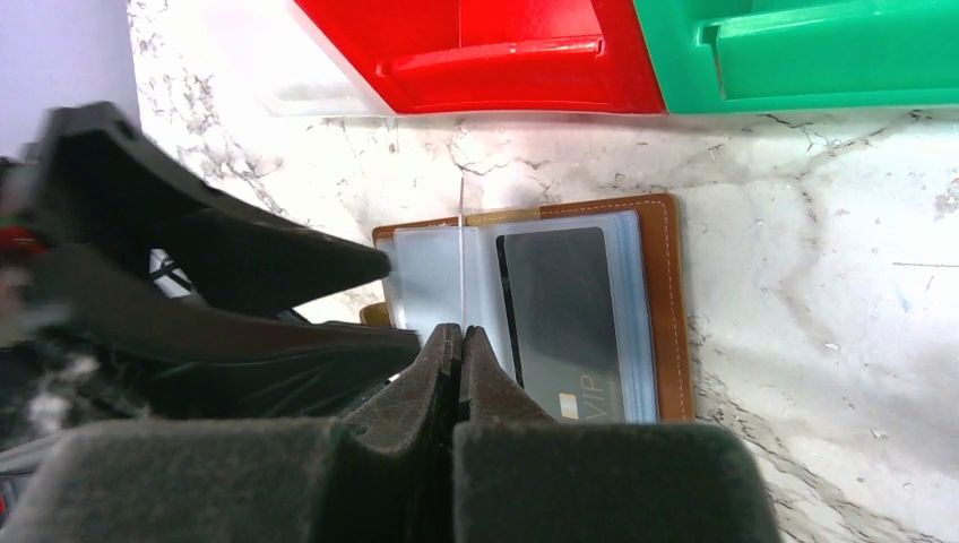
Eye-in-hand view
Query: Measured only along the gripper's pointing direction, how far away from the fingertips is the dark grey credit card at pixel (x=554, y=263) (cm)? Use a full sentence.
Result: Along where the gripper points, the separation between its tips and the dark grey credit card at pixel (x=554, y=263) is 5.0 cm.
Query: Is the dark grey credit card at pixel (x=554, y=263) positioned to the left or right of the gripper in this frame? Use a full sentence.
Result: Compared with the jaws, the dark grey credit card at pixel (x=554, y=263) is off to the right.
